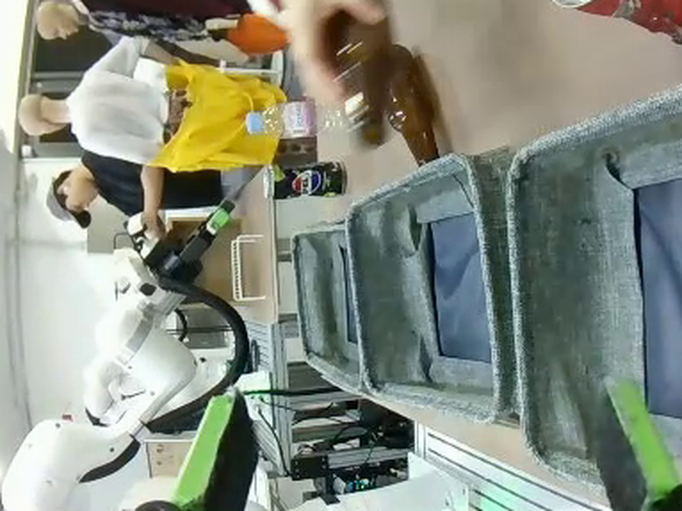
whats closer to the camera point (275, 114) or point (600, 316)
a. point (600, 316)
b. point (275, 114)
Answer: a.
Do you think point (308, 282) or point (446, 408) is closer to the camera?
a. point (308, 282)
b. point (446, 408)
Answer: b.
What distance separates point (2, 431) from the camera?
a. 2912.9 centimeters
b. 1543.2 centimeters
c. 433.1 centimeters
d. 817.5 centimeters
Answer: c.
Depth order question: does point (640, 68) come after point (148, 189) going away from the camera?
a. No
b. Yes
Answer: a.
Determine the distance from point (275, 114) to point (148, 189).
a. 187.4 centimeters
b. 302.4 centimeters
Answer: a.
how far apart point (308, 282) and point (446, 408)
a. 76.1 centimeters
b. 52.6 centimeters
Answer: b.
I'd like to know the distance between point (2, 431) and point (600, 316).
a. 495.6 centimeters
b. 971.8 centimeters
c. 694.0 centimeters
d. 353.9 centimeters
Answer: a.
